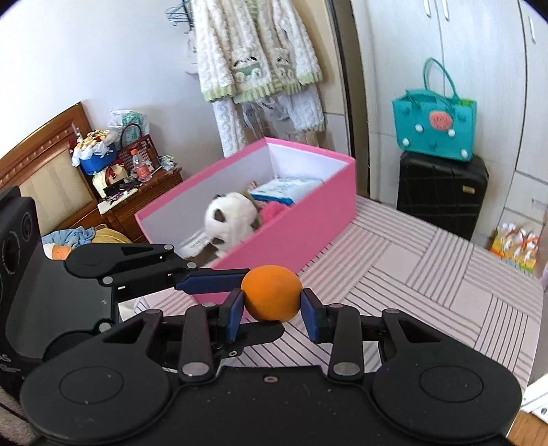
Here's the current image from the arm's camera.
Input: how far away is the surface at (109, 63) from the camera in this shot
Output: Estimated at 970 mm.
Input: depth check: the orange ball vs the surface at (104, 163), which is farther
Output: The surface at (104, 163) is deeper.
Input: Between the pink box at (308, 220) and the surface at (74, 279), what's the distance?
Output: Roughly 269 mm.
